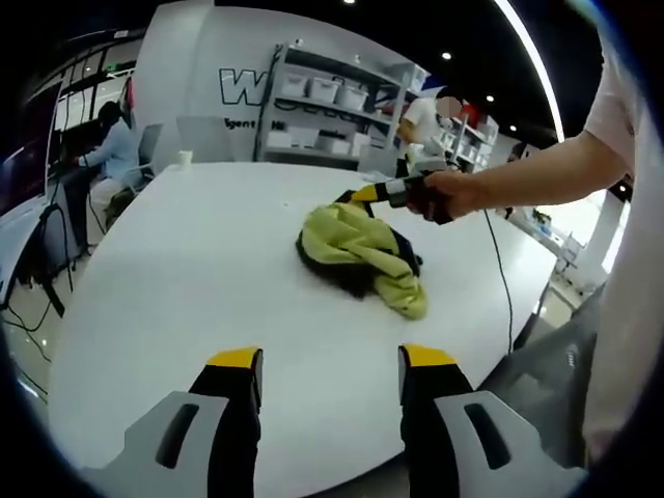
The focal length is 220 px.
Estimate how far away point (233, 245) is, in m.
0.38
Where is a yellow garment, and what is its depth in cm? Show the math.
Pixel: (339, 233)
Opposite edges: (308, 215), (420, 285)
Size in the image = sqrt((420 - 308)^2 + (285 - 215)^2) = 132 px
Real size ≈ 21.9 cm
Distance = focal length * real size / size in the image = 220 * 21.9 / 132 = 36.5 cm
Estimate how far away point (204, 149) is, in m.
1.02
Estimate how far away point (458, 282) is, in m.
0.44
